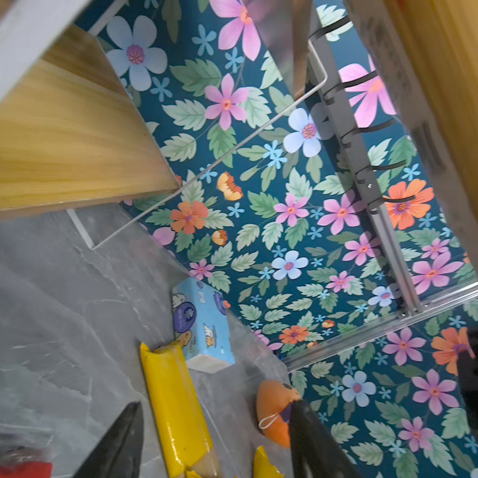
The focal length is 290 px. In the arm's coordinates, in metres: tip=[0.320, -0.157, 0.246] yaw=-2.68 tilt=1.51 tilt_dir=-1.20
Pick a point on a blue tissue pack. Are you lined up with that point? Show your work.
Blue tissue pack: at (200, 315)
Where the gripper would land if lowered straight down: left of the image
Error right in the image ≈ 0.186 m
Error up in the image ≈ 0.298 m
Image right, in the arm's axes = (cos(yaw), sin(yaw)) = (cos(-2.68), sin(-2.68)) = (-0.895, -0.445)
Image up, in the arm's axes = (-sin(yaw), cos(yaw)) = (0.445, -0.895)
Move = error right × image right + error up × image up = 0.186 × (-0.895, -0.445) + 0.298 × (0.445, -0.895) = (-0.034, -0.349) m
Target = tip + move = (0.320, -0.157) + (-0.034, -0.349) = (0.286, -0.506) m
Length of the move = √((-0.034)² + (-0.349)²) = 0.351 m
Lined up (within 0.02 m)? 0.351 ≥ 0.02, so no
